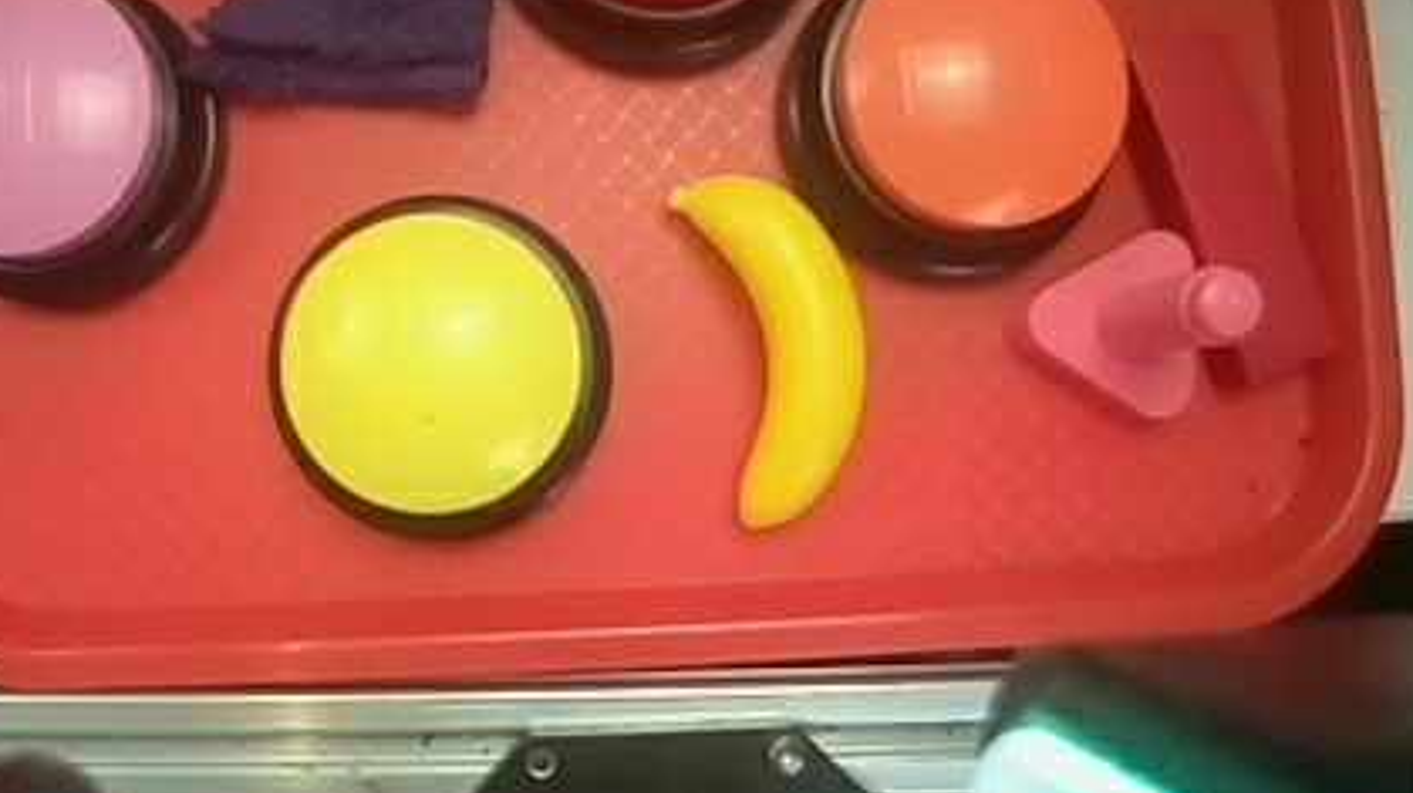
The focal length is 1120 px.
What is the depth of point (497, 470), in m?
0.260
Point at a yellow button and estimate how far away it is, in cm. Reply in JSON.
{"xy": [440, 362], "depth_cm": 25.7}
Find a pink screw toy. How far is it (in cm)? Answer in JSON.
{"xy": [1131, 318], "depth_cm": 27.8}
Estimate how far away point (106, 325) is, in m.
0.289
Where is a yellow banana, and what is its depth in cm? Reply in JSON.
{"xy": [794, 349], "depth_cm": 27.6}
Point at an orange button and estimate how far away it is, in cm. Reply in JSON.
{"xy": [979, 92], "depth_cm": 26.2}
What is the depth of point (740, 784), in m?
0.266
